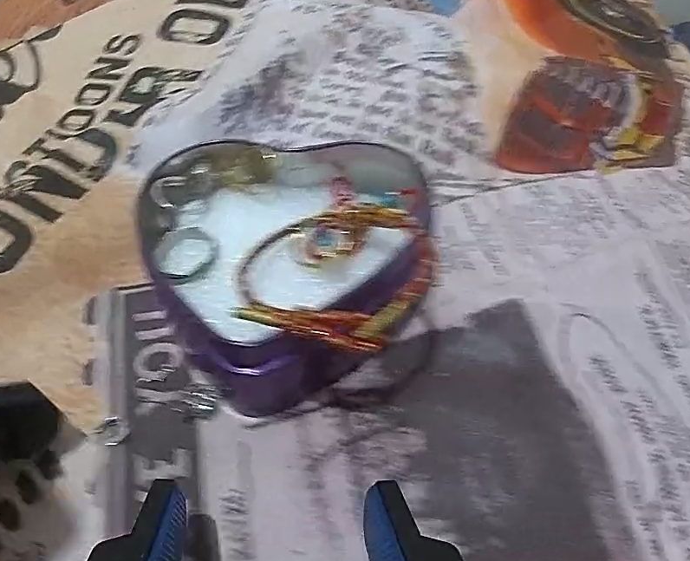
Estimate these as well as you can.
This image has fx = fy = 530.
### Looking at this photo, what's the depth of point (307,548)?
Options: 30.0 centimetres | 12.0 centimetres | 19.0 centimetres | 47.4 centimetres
12.0 centimetres

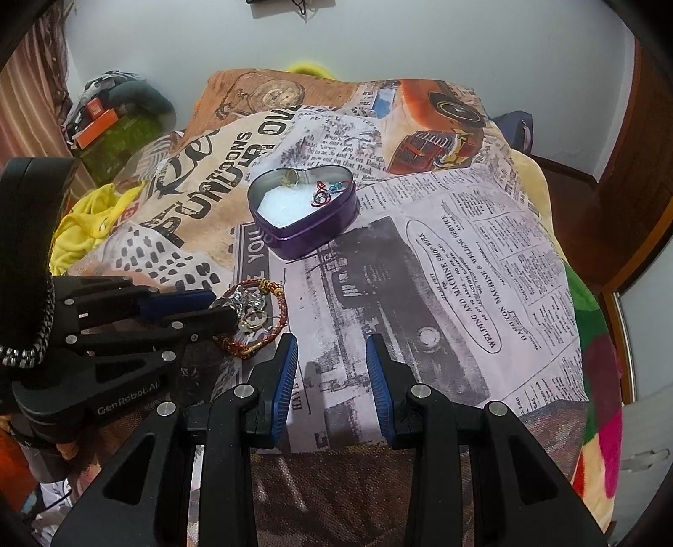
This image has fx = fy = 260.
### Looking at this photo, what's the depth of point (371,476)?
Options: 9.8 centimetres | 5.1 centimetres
9.8 centimetres

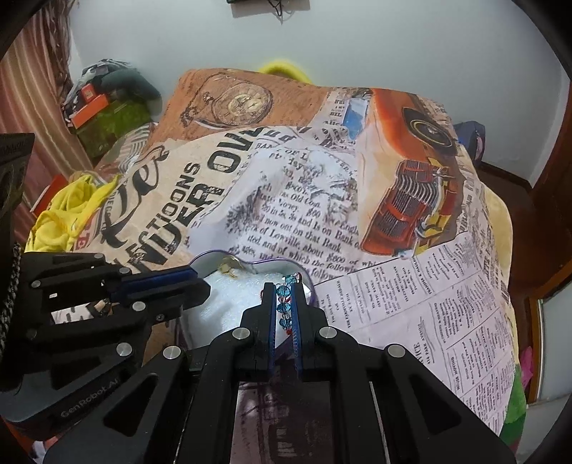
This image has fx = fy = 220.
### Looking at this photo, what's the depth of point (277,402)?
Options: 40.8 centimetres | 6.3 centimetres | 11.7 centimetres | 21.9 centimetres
11.7 centimetres

